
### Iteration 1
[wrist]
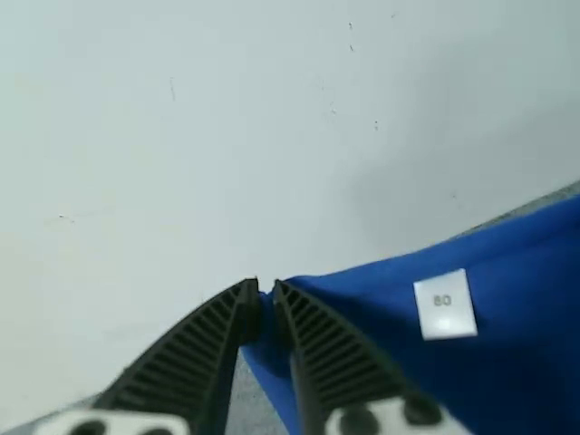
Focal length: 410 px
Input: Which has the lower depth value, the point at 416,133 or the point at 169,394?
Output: I'd say the point at 169,394.

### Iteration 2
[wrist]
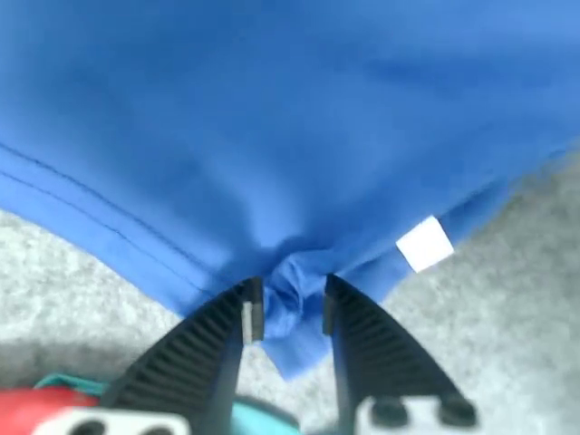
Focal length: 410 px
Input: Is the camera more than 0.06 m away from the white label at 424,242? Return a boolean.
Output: true
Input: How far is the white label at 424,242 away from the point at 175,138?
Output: ~0.08 m
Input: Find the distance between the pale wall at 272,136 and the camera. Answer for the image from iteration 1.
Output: Somewhere near 0.26 m.
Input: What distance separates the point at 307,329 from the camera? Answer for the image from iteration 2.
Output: It's about 0.14 m away.
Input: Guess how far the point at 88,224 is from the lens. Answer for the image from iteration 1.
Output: It's 0.29 m away.
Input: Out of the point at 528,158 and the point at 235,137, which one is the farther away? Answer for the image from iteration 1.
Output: The point at 528,158, I'd say.
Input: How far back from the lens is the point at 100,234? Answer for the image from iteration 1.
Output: Around 0.30 m.
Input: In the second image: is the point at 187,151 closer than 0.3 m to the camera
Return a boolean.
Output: true
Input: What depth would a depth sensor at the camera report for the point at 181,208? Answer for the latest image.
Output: 0.13 m, roughly.
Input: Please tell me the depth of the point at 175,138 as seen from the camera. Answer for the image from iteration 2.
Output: I'd estimate 0.13 m.
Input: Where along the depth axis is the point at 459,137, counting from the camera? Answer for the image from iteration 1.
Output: Maybe 0.28 m.
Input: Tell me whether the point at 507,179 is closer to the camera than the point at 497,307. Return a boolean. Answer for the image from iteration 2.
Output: true
